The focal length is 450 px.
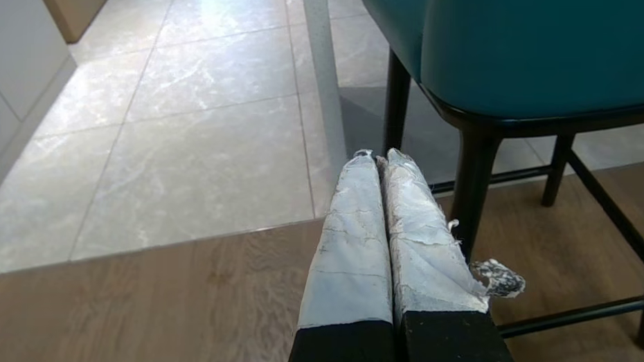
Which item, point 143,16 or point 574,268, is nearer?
point 574,268

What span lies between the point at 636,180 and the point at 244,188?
996 millimetres

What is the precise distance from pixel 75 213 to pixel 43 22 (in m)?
0.959

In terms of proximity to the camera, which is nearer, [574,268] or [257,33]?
[574,268]

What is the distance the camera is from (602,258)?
3.004 ft

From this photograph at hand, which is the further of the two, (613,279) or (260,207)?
(260,207)

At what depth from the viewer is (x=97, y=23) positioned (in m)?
2.317

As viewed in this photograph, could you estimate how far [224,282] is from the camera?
999 millimetres

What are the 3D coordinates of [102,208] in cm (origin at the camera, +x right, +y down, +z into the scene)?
(-59.5, 7.6, 123.6)

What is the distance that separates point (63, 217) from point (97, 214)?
100 mm

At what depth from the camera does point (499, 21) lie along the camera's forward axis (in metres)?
0.344

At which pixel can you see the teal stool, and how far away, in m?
(586, 21), 0.332 m

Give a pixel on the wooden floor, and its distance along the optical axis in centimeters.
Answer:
(102, 325), 95.8 centimeters

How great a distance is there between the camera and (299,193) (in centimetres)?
117.9

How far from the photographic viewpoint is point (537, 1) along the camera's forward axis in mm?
326

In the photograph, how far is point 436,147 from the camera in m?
1.252

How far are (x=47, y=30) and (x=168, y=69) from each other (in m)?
0.471

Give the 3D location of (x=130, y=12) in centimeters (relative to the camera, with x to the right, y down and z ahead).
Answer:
(-99.3, -87.9, 237.9)

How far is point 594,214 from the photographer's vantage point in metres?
1.004
